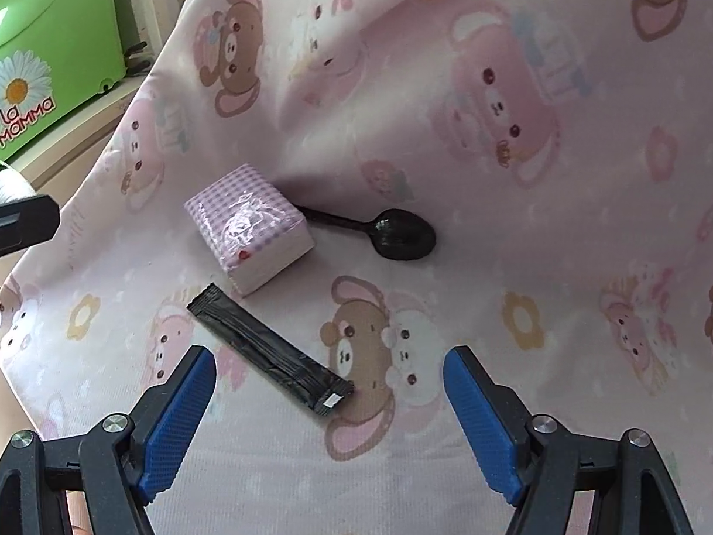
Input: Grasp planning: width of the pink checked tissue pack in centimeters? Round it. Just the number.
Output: 5
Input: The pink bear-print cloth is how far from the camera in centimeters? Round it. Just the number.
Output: 13
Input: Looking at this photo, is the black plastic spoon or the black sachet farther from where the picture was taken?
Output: black plastic spoon
